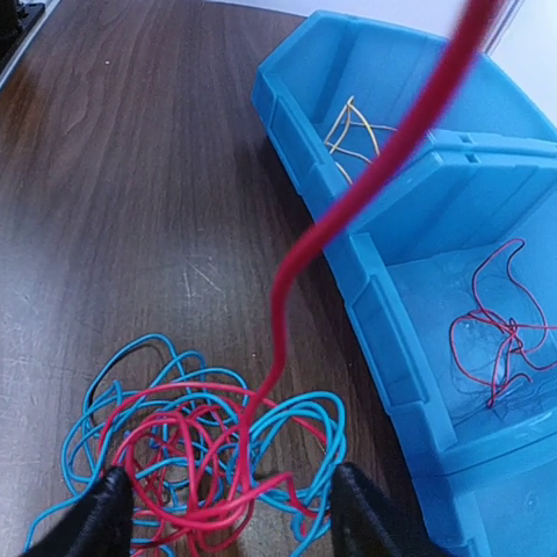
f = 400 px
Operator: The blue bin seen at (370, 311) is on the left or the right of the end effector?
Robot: right
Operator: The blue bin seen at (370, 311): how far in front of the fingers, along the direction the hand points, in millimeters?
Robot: 121 millimeters
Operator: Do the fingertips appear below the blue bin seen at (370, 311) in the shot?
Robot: yes
